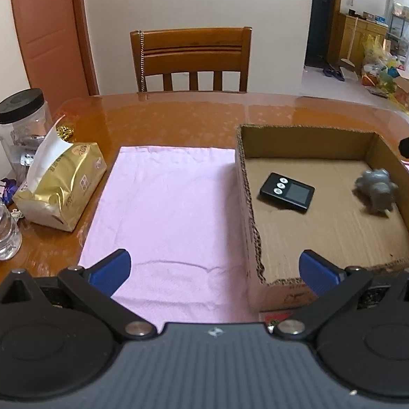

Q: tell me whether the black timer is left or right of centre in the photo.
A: right
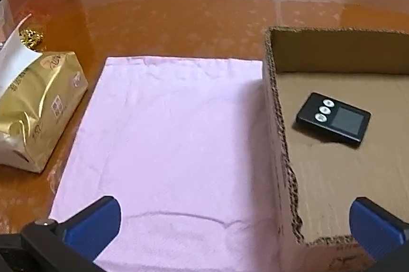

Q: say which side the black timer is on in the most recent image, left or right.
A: right
